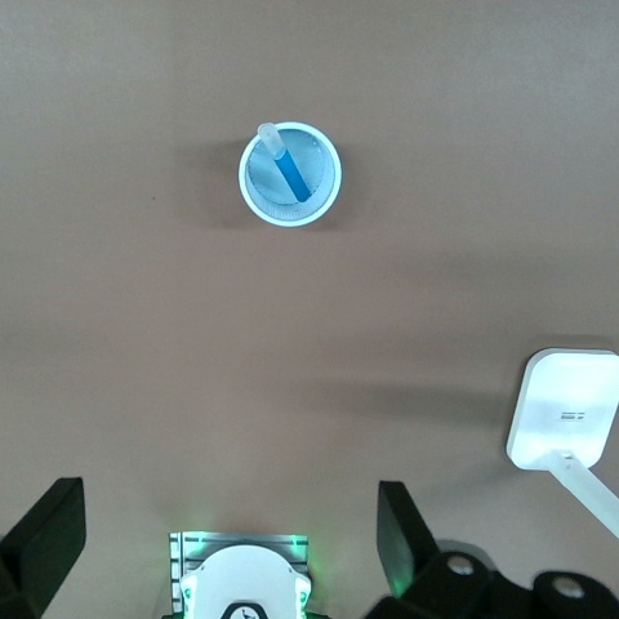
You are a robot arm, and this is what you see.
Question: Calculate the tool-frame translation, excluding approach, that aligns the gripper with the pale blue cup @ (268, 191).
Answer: 15 mm to the right, 144 mm up

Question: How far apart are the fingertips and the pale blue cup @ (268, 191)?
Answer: around 413 mm

